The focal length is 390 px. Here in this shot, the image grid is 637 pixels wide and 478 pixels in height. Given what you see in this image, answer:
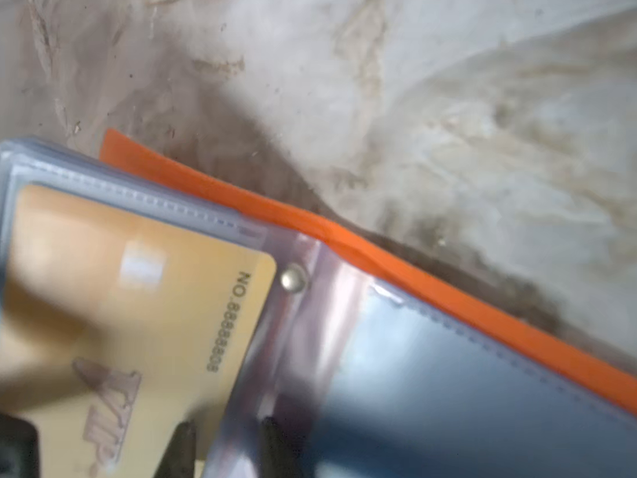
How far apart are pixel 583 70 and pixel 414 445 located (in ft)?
0.215

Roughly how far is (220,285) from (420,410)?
0.043m

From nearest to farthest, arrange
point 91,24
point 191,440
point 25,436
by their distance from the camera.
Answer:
point 25,436, point 191,440, point 91,24

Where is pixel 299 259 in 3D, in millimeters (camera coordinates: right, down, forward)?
(-5, 4, 86)

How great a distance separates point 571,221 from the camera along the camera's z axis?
0.241 feet

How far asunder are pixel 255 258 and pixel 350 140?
0.032 meters

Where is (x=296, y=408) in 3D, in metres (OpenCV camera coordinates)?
(-0.006, 0.035, 0.089)

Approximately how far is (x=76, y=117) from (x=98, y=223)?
0.282ft

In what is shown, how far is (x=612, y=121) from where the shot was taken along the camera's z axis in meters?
0.071

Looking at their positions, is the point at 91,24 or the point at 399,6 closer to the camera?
the point at 399,6

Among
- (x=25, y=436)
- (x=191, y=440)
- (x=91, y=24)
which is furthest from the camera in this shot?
(x=91, y=24)

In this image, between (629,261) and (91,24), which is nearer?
(629,261)

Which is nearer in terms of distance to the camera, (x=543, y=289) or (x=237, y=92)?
(x=543, y=289)

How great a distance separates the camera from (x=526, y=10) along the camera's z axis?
0.073 meters

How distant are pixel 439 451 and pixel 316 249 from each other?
0.041 metres

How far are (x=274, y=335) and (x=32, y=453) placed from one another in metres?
0.052

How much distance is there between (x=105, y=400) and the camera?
3.16 inches

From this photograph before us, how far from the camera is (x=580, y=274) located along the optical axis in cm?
7.4

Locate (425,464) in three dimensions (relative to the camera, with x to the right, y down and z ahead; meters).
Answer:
(0.018, 0.038, 0.080)

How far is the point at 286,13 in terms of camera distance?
0.091 metres

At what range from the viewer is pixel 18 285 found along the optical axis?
0.229 ft

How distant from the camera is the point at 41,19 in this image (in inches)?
5.36

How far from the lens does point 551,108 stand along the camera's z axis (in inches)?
2.88
